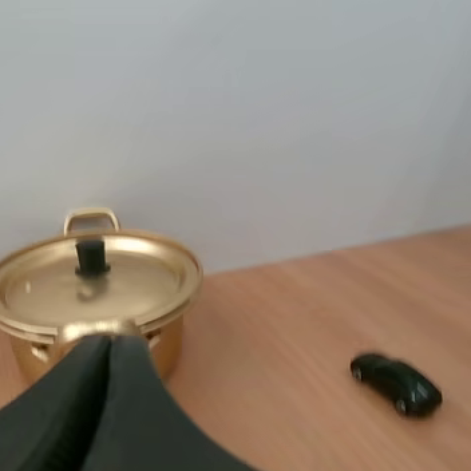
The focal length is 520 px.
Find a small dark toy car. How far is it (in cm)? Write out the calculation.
Position in the image: (396, 384)
Edge pixels: (361, 354), (434, 411)
Apparent size = √((434 - 361)² + (411 - 354)²) = 93 px
Physical size ≈ 6.2 cm
Depth = focal length · physical size / apparent size = 520 · 6.2 / 93 = 34.7 cm
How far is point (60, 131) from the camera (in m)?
0.461
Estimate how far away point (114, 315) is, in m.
0.346
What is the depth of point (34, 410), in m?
0.082
